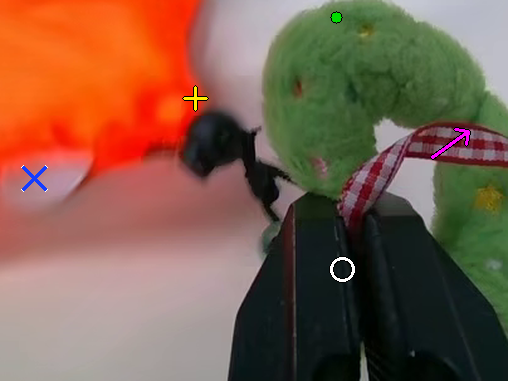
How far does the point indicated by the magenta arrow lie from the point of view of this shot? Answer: Approximately 92 mm.
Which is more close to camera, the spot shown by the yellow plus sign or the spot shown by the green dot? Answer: The spot shown by the green dot is nearer the lens.
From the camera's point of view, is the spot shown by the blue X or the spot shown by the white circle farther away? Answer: The farther one is the spot shown by the blue X.
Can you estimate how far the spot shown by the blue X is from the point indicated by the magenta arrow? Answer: Estimated: 170 mm.
